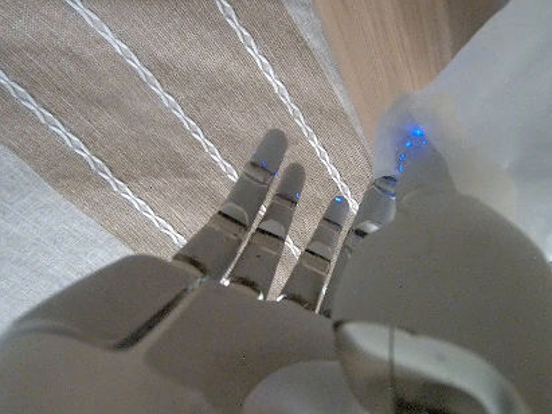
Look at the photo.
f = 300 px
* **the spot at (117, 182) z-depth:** 0.383 m
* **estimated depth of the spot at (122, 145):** 0.372 m
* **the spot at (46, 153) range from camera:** 0.367 m
